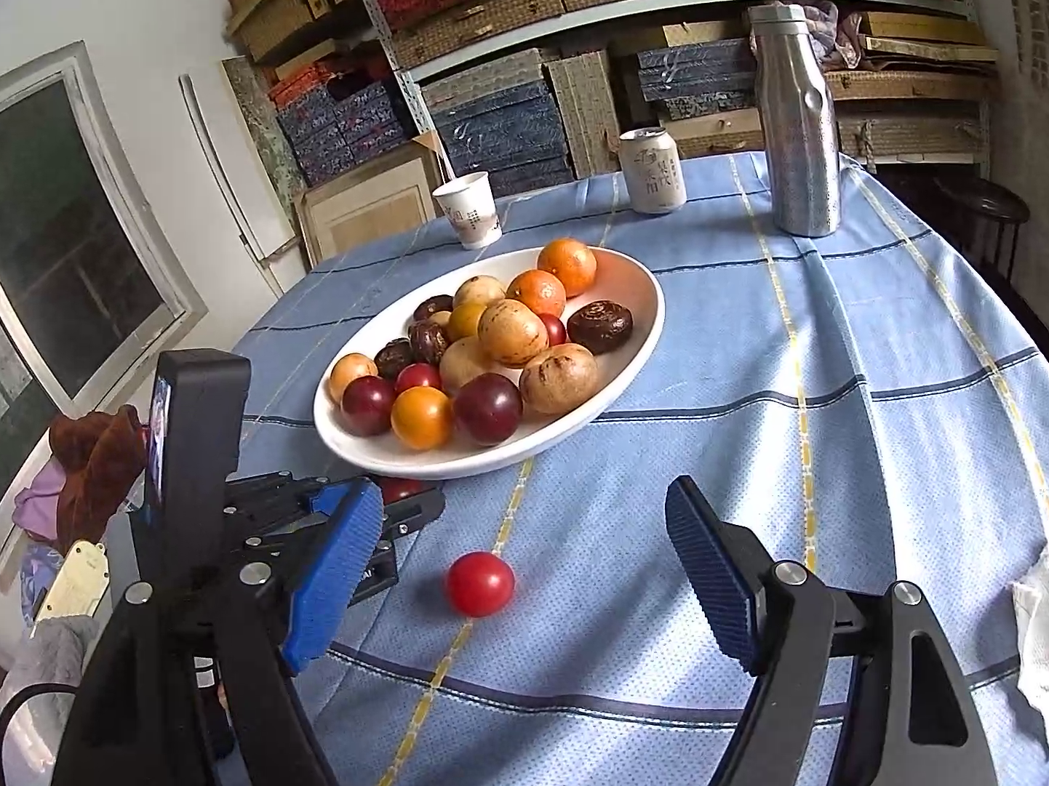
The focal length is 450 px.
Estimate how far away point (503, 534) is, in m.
0.22
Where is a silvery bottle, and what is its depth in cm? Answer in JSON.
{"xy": [796, 104], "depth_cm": 27.4}
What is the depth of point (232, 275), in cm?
131.5
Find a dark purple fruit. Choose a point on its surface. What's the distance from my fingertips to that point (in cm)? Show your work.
Where the fingertips would meet: pixel (529, 488), depth ~ 12.9 cm
Dark purple fruit: pixel (488, 406), depth ~ 23.6 cm
Ahead = object depth - fingertip depth = 23.6 - 12.9 = 10.7 cm
Right of the fingertips ~ -2.1 cm
Down from the fingertips ~ -1.5 cm
Straight-line distance = sqrt(ahead**2 + right**2 + down**2) = sqrt(10.7**2 + (-2.1)**2 + (-1.5)**2) = 11.0 cm
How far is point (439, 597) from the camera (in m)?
0.20
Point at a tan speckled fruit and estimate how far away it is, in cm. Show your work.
Location: (513, 334)
Opposite edges: (486, 352), (534, 313)
Span in the image = sqrt((534 - 486)**2 + (352 - 313)**2) = 62 px
Physical span ~ 3.7 cm
Distance from the camera = focal length * physical span / span in the image = 450 * 3.7 / 62 = 26.9 cm
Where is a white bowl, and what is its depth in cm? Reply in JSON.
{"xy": [625, 281], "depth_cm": 32.4}
